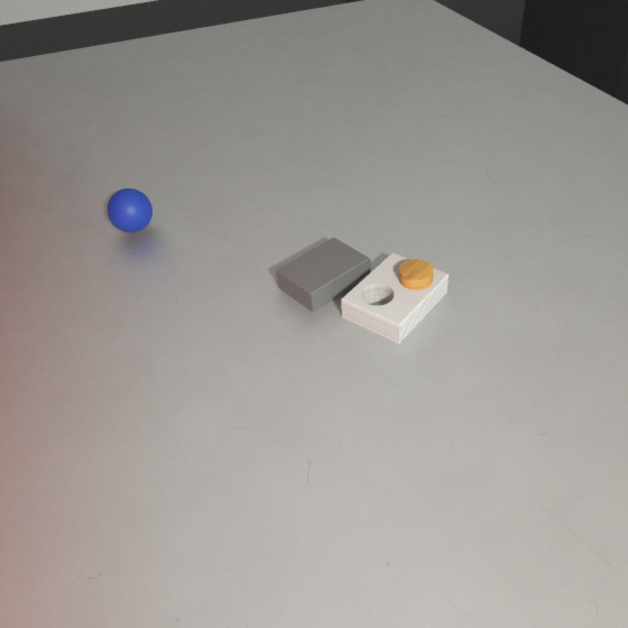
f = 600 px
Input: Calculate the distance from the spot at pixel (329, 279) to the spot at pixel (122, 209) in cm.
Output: 24.6
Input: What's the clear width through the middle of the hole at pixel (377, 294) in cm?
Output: 2.9
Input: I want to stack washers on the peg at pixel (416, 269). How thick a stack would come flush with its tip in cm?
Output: 1.1
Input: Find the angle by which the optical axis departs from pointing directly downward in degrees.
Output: 48
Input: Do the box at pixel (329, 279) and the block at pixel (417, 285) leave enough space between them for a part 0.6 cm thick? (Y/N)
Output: Y
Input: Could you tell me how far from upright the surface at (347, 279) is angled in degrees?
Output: 1
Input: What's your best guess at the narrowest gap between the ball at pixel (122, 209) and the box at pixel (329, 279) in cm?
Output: 18.0
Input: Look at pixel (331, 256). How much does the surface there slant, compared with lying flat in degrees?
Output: 0
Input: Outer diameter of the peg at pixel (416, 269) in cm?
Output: 3.0
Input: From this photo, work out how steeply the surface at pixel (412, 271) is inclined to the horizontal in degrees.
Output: 0
